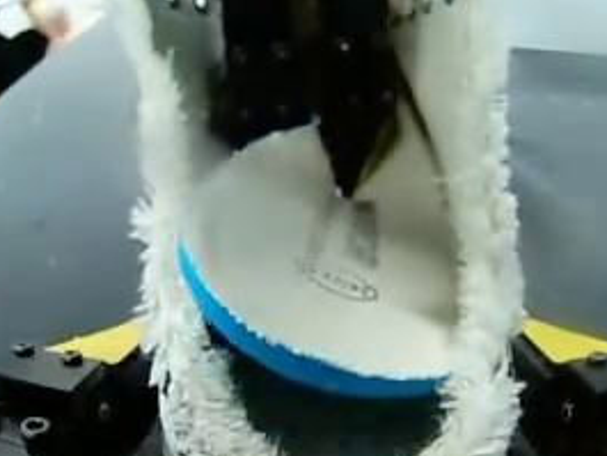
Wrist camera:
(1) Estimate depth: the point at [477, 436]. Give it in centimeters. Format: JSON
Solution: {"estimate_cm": 7}
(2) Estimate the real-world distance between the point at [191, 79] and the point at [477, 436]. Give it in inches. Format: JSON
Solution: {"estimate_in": 4}
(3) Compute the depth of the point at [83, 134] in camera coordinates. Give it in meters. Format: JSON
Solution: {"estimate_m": 0.24}
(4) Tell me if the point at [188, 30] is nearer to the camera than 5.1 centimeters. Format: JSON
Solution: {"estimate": false}
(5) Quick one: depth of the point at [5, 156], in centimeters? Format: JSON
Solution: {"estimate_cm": 22}
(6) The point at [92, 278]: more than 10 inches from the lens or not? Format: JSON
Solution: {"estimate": false}
